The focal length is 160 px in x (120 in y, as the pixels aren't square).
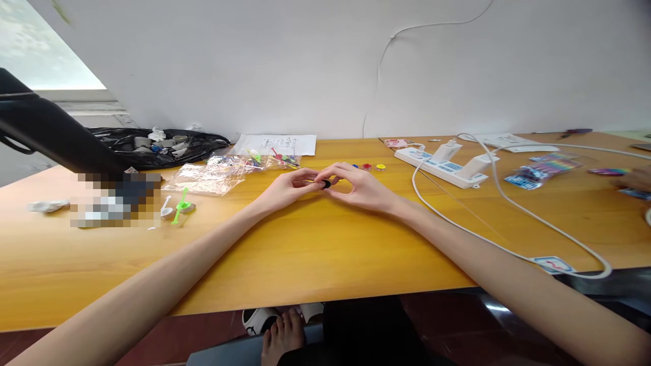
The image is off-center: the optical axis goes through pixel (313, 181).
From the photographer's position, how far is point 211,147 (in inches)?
18.88

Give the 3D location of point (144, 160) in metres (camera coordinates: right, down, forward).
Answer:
(-0.450, -0.074, 0.427)

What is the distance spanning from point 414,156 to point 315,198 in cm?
33.5

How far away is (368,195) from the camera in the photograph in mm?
258

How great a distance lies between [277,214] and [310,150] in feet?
1.009

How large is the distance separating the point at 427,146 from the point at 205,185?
748mm

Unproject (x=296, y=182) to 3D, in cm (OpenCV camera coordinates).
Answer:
(-3.7, 0.3, 32.8)

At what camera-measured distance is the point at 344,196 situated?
0.921ft

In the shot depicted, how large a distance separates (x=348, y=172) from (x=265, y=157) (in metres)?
0.286

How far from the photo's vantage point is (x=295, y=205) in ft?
1.042

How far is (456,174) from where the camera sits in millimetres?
375

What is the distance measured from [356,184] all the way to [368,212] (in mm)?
86

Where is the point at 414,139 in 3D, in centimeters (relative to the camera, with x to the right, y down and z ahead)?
(40.1, -22.1, 64.4)

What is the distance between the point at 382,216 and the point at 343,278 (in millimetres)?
143

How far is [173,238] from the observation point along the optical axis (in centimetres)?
25.8

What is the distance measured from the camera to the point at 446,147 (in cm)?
39.5

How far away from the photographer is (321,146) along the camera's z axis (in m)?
0.590

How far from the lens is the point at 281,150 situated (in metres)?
0.517
